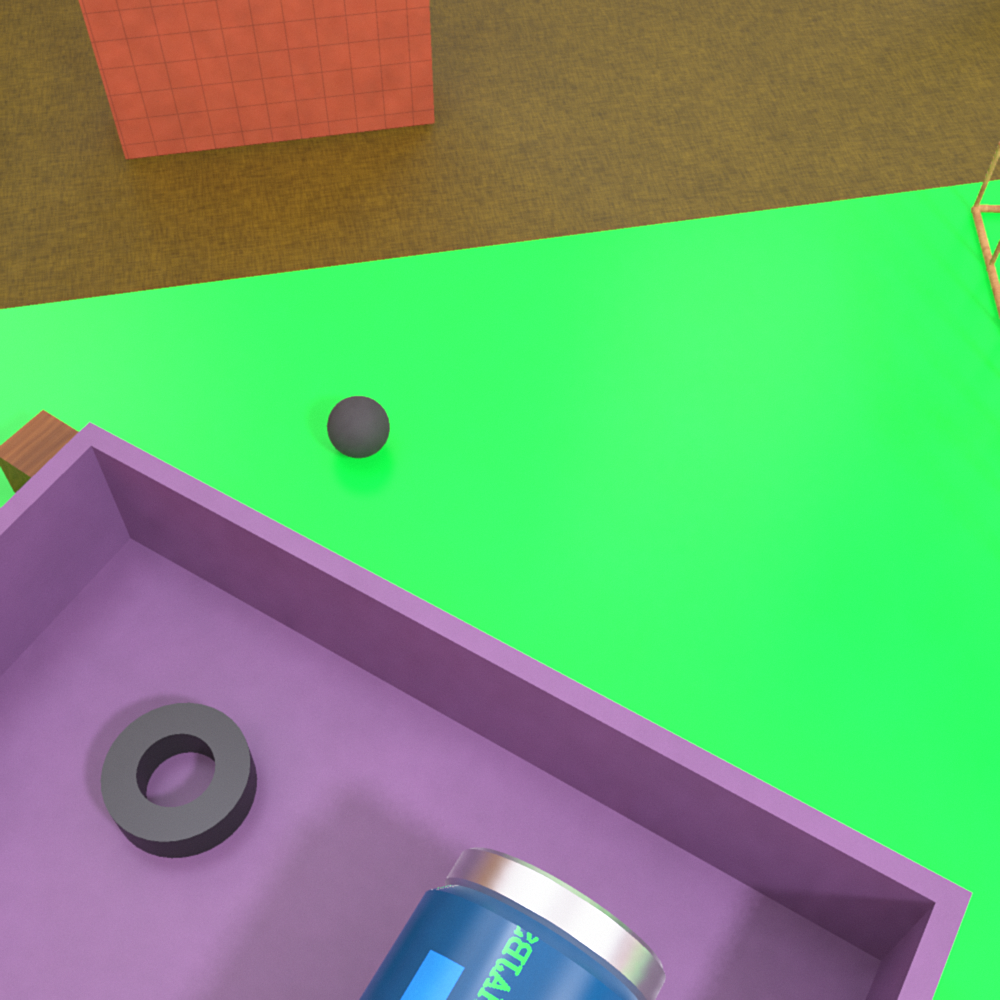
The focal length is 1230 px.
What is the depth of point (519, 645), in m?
0.563
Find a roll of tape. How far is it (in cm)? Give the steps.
Location: (162, 744)
Edge pixels: (116, 822), (244, 737)
Span in the image = √((244 - 116)² + (822 - 737)²) = 154 px
True span ≈ 5.9 cm
Depth = focal length × true span / span in the image = 1230 × 5.9 / 154 = 47.1 cm
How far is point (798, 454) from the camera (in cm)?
62.8
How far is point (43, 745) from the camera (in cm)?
52.9
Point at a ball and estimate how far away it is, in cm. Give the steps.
Location: (358, 426)
Edge pixels: (327, 427), (389, 427)
Span in the image = 389 - 327 = 62 px
True span ≈ 3.0 cm
Depth = focal length × true span / span in the image = 1230 × 3.0 / 62 = 59.5 cm
